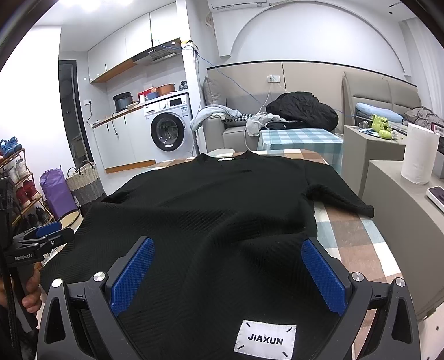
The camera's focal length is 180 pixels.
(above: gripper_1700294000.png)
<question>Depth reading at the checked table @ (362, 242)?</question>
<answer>186 mm</answer>
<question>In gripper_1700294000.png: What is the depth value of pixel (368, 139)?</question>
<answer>575 mm</answer>
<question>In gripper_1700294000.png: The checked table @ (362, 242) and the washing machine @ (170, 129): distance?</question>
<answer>2514 mm</answer>
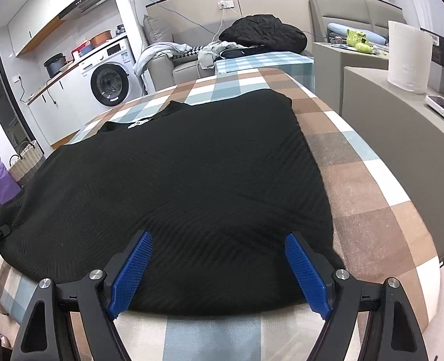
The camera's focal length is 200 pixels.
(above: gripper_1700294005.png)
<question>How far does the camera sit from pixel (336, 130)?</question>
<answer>243 mm</answer>
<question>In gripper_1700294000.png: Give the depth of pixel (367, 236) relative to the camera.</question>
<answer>191 mm</answer>
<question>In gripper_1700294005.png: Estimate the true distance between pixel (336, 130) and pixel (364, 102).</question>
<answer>144 mm</answer>
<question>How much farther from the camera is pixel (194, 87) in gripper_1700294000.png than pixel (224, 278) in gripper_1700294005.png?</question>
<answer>1886 mm</answer>
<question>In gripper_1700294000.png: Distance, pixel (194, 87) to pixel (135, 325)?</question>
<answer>2331 mm</answer>
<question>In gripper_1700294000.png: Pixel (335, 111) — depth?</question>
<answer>2298 mm</answer>
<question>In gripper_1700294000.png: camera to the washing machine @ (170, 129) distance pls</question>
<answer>2371 mm</answer>
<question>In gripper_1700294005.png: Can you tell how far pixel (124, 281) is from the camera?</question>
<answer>75 mm</answer>
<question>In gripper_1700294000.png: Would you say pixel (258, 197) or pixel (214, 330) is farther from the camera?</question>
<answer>pixel (258, 197)</answer>
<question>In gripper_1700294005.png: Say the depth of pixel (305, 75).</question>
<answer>1017 mm</answer>
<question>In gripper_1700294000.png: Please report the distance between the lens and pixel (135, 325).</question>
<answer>122 mm</answer>
